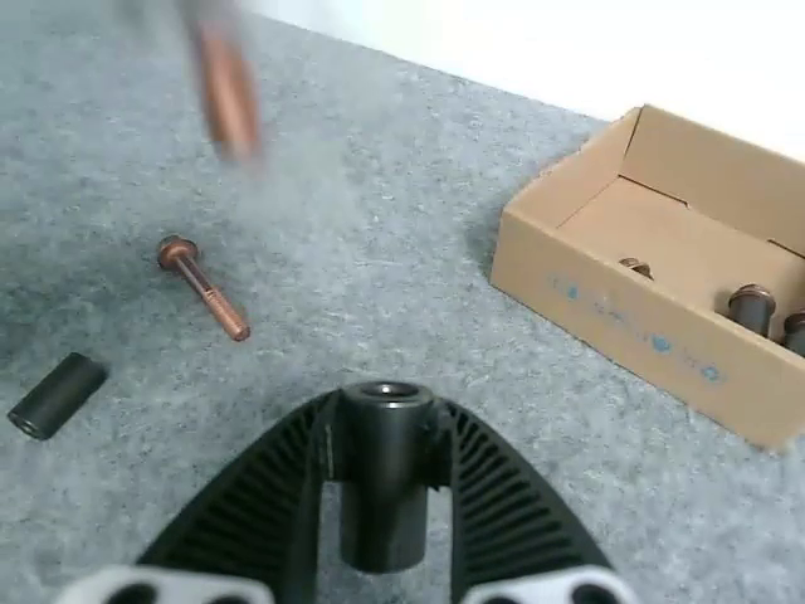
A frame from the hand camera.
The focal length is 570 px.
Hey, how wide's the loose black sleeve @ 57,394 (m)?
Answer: 0.019 meters
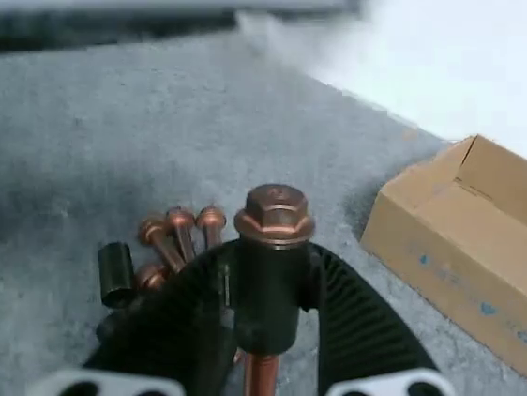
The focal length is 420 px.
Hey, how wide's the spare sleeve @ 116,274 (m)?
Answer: 0.017 meters
